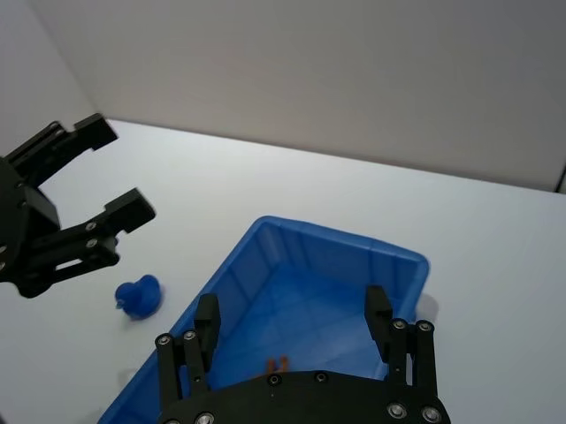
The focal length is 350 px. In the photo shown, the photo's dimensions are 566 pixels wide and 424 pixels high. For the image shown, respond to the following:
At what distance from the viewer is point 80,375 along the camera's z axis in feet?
1.227

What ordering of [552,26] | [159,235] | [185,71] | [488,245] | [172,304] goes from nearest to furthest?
[552,26] → [488,245] → [172,304] → [159,235] → [185,71]

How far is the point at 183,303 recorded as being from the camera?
16.26 inches

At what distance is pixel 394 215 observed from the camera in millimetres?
431

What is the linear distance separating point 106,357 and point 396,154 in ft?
1.463

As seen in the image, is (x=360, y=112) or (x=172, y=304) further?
(x=360, y=112)

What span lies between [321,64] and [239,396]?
0.443 m

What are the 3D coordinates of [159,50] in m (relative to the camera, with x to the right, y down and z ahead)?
(-0.218, -0.291, 0.621)

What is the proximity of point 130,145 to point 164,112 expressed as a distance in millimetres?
102

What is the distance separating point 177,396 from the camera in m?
0.122

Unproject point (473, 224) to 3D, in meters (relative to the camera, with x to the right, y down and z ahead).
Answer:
(0.218, 0.014, 0.392)

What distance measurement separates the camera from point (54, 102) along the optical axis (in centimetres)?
84.4

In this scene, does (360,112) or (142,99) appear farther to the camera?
(142,99)

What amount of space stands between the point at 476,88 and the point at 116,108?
2.600ft

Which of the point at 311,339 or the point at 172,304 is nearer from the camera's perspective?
the point at 311,339

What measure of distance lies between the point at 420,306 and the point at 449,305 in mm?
27

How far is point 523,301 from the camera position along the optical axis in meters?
0.318

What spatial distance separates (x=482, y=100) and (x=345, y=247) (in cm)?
23.1

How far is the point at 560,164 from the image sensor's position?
1.245 feet

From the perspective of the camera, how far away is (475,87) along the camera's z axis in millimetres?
377

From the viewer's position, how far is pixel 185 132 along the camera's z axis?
73.7 centimetres

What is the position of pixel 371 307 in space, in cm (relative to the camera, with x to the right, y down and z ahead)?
(4.1, 4.3, 15.8)

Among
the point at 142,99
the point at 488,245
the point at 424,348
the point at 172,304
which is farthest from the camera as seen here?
the point at 142,99
